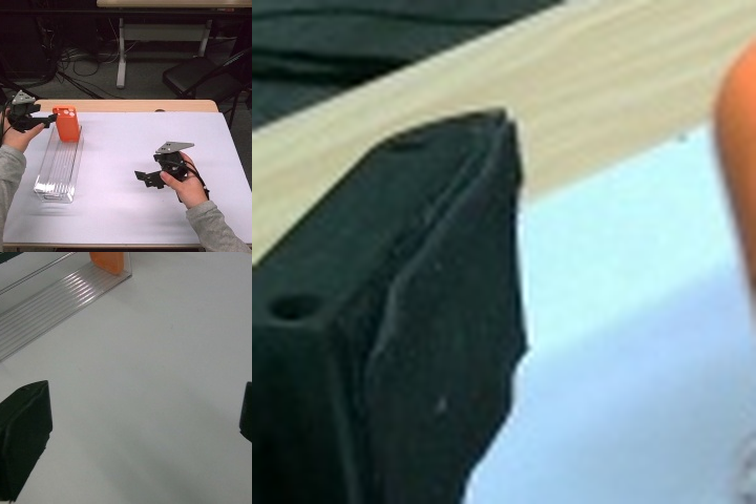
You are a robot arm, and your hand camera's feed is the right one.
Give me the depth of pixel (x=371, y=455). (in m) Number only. 0.081
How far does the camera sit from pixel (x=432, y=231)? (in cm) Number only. 9.1
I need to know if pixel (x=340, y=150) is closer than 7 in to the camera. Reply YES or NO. NO
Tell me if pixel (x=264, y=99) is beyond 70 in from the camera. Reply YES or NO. NO
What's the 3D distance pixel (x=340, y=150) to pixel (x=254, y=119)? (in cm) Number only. 99.4
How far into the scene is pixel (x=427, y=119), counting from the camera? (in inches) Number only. 15.4
